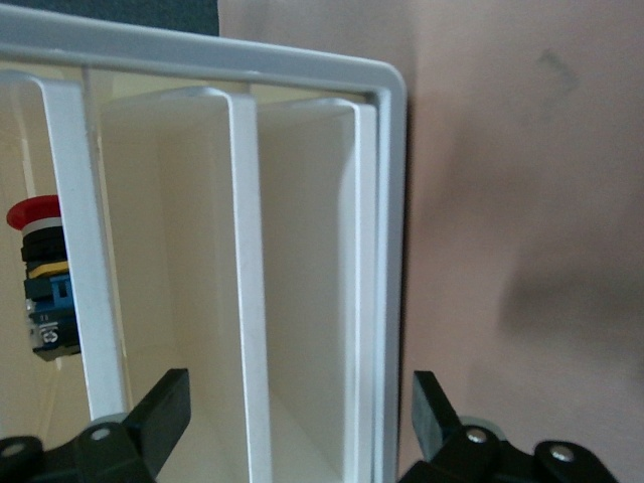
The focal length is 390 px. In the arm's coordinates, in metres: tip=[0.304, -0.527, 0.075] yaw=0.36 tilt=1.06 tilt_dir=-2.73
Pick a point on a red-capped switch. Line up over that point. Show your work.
Red-capped switch: pixel (40, 277)
Where the gripper would land: (442, 351)
Gap right in the picture ≈ -0.077 m
Gap up in the picture ≈ 0.047 m
Picture right, in the arm's axes = (cos(yaw), sin(yaw)) = (cos(0.36), sin(0.36)) = (0.936, 0.352)
Picture up, in the arm's axes = (-sin(yaw), cos(yaw)) = (-0.352, 0.936)
Move = gap right · picture right + gap up · picture up = -0.077 · (0.936, 0.352) + 0.047 · (-0.352, 0.936) = (-0.089, 0.017) m
Goal = tip + move = (0.304, -0.527) + (-0.089, 0.017) = (0.215, -0.510) m
Distance to move = √((-0.089)² + 0.017²) = 0.091 m
Lined up already (within 0.02 m)? 0.091 ≥ 0.02, so no
